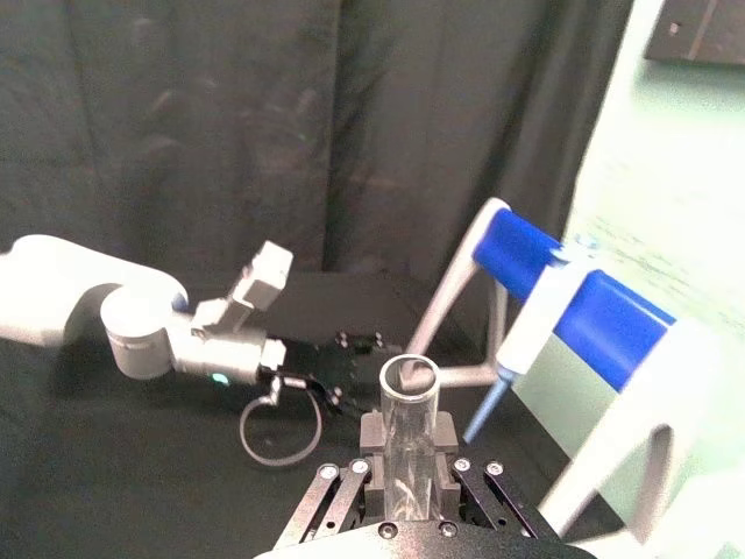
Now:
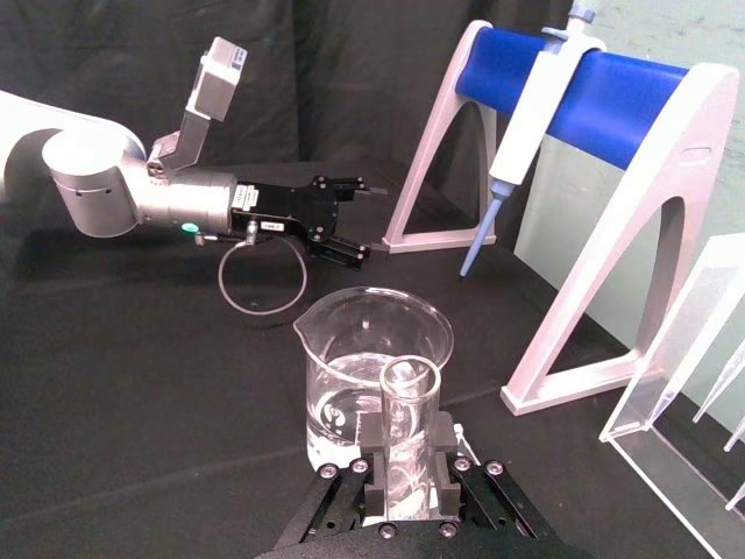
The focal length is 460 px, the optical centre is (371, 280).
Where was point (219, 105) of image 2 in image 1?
[263, 298]
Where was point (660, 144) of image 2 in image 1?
[650, 386]
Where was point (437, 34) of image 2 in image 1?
[460, 172]
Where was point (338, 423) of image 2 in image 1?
out of view
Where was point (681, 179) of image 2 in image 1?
[669, 413]
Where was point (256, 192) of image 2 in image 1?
[283, 349]
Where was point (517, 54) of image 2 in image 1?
[530, 247]
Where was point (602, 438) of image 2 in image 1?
out of view
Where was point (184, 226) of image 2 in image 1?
[214, 375]
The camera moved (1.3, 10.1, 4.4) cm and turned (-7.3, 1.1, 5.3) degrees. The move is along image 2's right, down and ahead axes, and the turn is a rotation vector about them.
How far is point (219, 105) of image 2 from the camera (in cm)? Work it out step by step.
Match in image 1: (263, 298)
Lens distortion: small
Without the rotation = (263, 298) rotated by (7.3, -1.1, -5.3) degrees = (253, 250)
Parallax in y = 250 - 105 = 145 px
Pixels from centre = 250 - 280 = -30 px
Depth = (focal length · move down - pixels from centre · move ahead) / parallax = (460 · 10.1 - (-30) · 4.4) / 145 = (4646 - (-132)) / 145 = 4778 / 145 = 33.0 cm
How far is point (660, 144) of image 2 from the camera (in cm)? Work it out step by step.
Match in image 1: (650, 386)
Lens distortion: small
Without the rotation = (650, 386) rotated by (7.3, -1.1, -5.3) degrees = (639, 300)
Parallax in y = 300 - 144 = 156 px
Pixels from centre = 300 - 280 = 20 px
Depth = (focal length · move down - pixels from centre · move ahead) / parallax = (460 · 10.1 - 20 · 4.4) / 156 = (4646 - 88) / 156 = 4558 / 156 = 29.2 cm
